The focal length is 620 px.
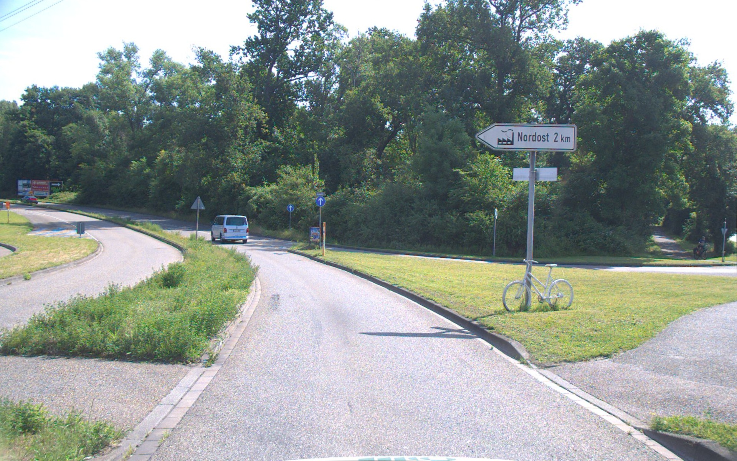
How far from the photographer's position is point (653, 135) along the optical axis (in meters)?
43.2

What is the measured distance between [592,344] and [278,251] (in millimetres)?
32579

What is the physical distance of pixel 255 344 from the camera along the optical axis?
356 inches

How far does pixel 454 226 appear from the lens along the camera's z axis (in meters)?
42.9

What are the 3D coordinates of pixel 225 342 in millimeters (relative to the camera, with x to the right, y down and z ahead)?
(-2074, 1543, 8653)

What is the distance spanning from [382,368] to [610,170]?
44750 millimetres

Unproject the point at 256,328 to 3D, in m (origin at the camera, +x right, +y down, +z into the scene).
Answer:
(-2.01, 1.65, 10.56)

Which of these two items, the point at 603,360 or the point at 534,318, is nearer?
the point at 603,360

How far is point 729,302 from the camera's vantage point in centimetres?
1529

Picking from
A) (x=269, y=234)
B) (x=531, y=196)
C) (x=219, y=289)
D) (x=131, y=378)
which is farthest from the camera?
(x=269, y=234)

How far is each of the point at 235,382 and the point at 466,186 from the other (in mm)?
39345

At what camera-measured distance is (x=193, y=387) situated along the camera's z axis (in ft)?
21.4

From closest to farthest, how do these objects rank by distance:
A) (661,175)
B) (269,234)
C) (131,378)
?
(131,378)
(661,175)
(269,234)

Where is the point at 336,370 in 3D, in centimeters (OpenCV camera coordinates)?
(-47, 167, 759)

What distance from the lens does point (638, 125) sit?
4538 centimetres

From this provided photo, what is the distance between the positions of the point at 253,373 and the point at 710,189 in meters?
58.3

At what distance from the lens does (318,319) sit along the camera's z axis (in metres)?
12.0

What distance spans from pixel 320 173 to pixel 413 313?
173ft

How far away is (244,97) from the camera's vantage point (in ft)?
232

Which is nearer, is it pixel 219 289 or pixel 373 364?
pixel 373 364

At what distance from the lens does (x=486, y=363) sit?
8220 millimetres

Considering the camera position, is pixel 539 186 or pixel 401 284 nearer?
pixel 401 284

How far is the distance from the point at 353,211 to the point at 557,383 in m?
41.4
